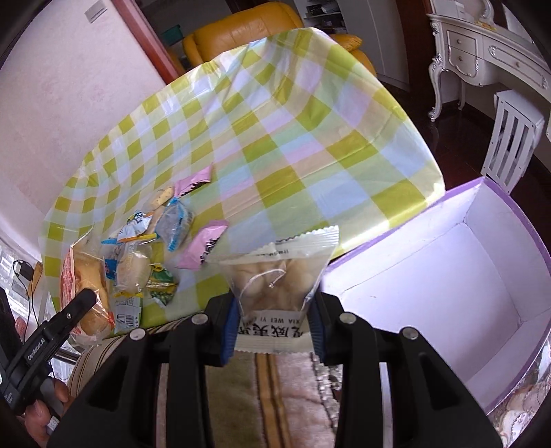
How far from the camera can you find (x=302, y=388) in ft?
0.387

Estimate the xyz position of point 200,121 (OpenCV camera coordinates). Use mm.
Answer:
(-197, -281, 490)

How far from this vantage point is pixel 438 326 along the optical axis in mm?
209

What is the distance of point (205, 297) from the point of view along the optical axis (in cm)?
22.2

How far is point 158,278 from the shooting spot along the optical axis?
0.224 metres

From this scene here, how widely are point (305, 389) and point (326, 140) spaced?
0.303m

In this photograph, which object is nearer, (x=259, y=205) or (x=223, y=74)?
(x=259, y=205)

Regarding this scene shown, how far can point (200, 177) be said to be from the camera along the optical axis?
328 mm

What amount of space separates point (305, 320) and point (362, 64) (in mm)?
328

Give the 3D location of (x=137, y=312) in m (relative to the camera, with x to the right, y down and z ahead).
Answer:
(-0.193, 0.120, 0.236)

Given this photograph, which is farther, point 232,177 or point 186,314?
point 232,177

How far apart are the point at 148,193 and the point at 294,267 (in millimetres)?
461

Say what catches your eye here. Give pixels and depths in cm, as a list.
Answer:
- purple-edged white box (447, 275): 24.2 cm
- table (293, 137): 32.2 cm

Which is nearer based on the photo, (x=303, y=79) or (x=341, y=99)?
(x=341, y=99)

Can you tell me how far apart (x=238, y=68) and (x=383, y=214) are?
0.544 m

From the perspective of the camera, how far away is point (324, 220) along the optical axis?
221 mm

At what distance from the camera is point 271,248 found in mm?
98

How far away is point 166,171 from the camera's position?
0.447 meters
